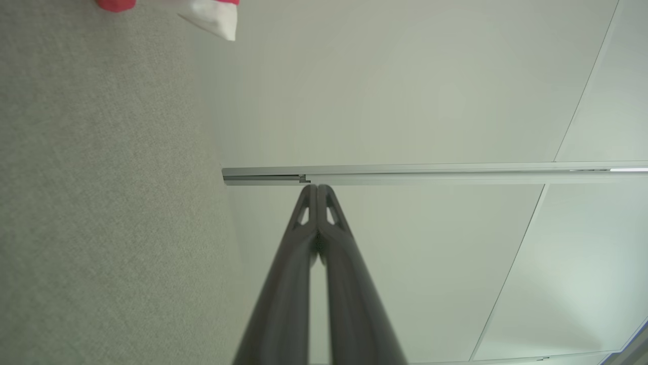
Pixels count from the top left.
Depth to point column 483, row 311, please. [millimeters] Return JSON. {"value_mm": 857}
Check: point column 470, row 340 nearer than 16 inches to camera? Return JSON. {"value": false}
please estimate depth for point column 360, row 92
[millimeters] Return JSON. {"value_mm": 606}
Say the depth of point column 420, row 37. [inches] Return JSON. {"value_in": 22}
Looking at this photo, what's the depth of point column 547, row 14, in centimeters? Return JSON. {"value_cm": 52}
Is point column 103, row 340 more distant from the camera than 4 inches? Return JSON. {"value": true}
